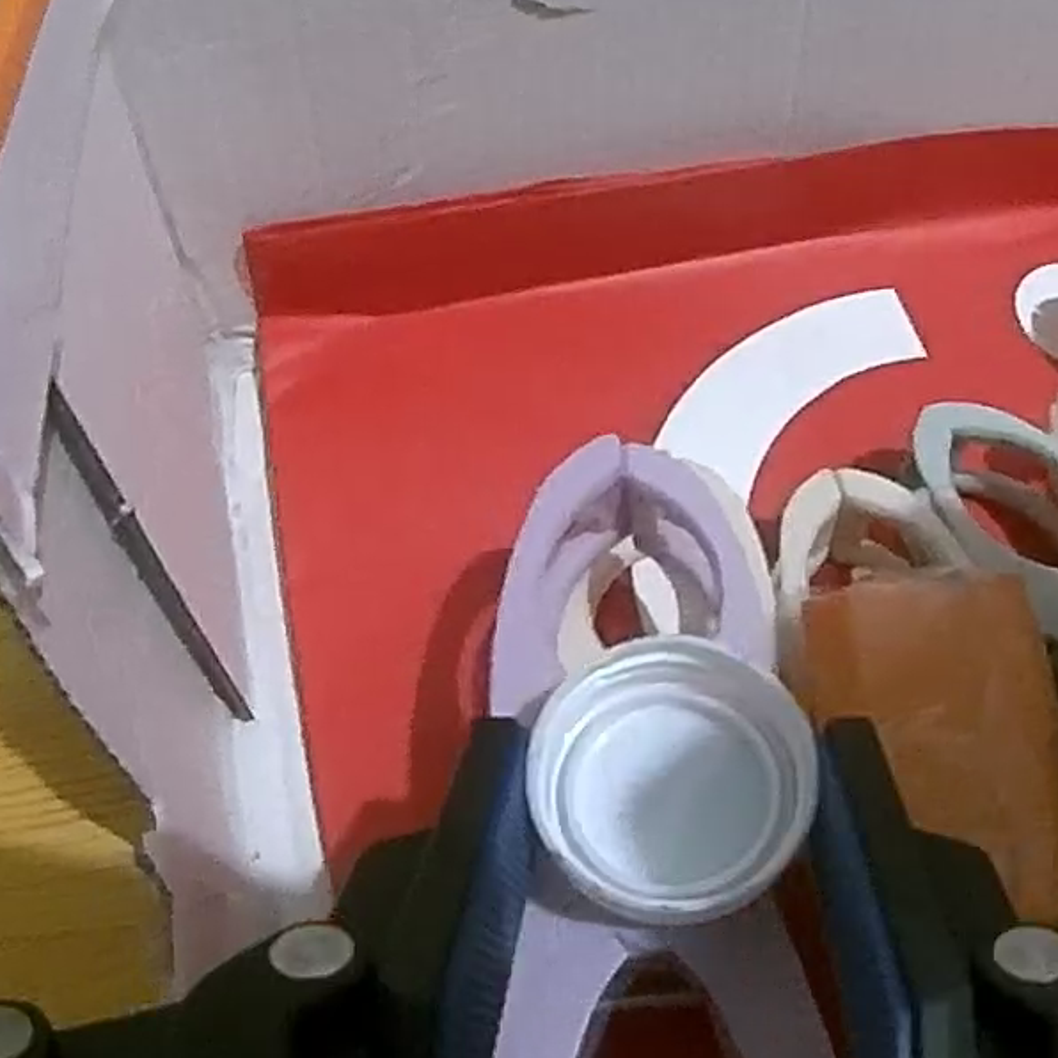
The white cap is how far from the camera (mm)? A rough figure will do. Don't use digits. One hundred eighteen millimetres.
Teleop here, how wide is the white cap so I can set the jaws (mm)? A rough figure will do. Don't use digits. Thirty-three millimetres.
